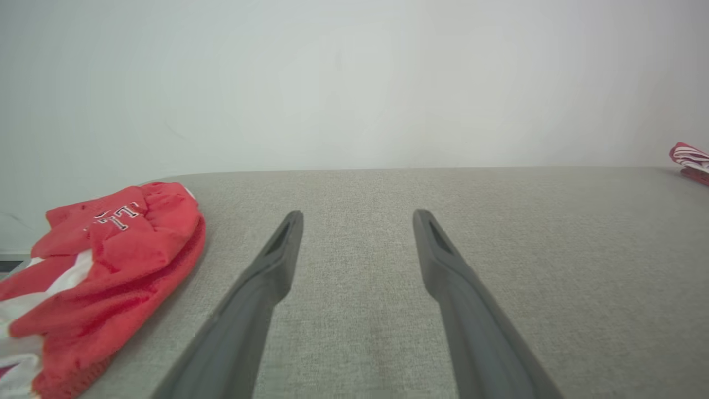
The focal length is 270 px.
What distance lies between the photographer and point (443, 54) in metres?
0.470

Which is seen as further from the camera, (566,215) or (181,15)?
(181,15)

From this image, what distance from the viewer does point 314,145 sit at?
539 mm

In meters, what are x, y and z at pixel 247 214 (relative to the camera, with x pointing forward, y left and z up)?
(0.285, 0.112, -0.003)

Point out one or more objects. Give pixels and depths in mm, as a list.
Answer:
- pale wall [354, 83]: 486 mm

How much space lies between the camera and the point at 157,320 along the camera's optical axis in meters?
0.180

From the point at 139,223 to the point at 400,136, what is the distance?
453 millimetres

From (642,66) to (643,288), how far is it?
572mm

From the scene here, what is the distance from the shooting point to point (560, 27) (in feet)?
1.497

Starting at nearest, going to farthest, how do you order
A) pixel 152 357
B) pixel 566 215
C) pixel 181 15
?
pixel 152 357
pixel 566 215
pixel 181 15

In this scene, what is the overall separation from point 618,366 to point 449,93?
1.555 feet

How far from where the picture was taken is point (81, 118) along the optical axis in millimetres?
484

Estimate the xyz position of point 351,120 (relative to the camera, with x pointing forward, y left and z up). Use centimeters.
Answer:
(51.9, 0.5, 17.6)

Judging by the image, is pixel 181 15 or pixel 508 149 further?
pixel 508 149

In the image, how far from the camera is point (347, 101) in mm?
501

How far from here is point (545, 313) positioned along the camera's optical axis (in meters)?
0.182

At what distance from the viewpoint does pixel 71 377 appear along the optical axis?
0.134 m

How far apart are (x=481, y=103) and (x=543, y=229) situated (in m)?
0.350
